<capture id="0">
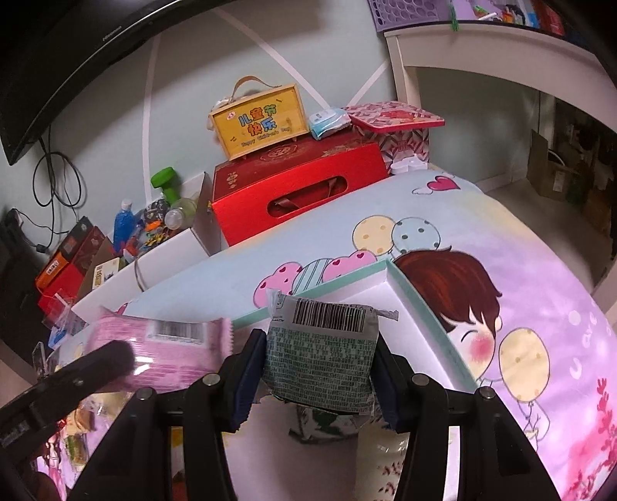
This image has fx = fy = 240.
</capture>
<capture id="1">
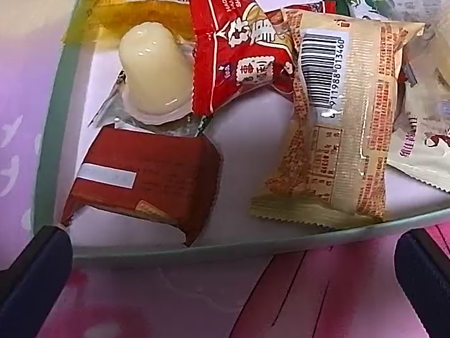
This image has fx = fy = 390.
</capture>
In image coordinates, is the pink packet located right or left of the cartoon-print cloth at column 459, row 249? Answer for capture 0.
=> Left
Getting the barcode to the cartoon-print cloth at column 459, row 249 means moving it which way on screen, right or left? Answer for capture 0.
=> Right
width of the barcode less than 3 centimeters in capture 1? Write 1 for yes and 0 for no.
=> 1
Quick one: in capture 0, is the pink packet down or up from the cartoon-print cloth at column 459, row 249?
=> Down
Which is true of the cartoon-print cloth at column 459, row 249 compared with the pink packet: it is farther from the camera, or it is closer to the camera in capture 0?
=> Farther
